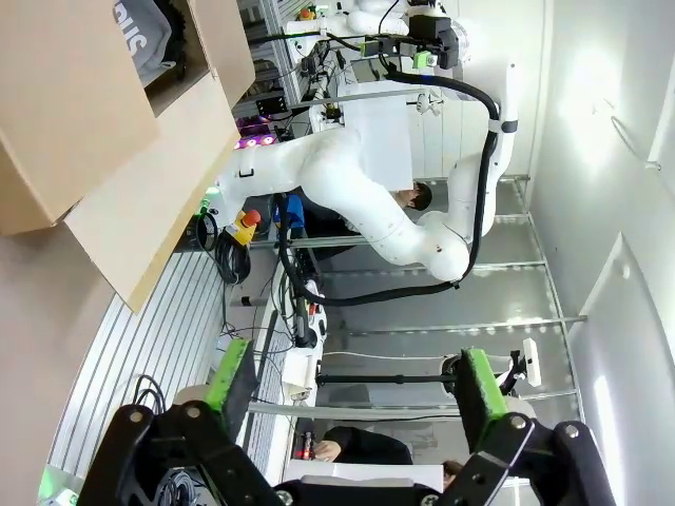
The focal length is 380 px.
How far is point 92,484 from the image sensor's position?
0.067 m

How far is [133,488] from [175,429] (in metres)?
0.022

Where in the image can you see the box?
(96,138)

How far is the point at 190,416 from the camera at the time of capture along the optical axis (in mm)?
95

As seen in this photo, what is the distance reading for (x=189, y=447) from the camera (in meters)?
0.087

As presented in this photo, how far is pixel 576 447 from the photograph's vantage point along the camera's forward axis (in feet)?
0.258

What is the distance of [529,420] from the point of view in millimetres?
92

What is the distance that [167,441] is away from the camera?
0.089m

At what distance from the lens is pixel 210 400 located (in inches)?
4.12

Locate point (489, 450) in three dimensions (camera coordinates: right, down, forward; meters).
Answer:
(0.042, 0.049, 0.085)

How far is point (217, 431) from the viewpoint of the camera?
0.090 meters

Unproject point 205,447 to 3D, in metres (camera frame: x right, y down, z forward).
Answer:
(-0.031, 0.047, 0.085)
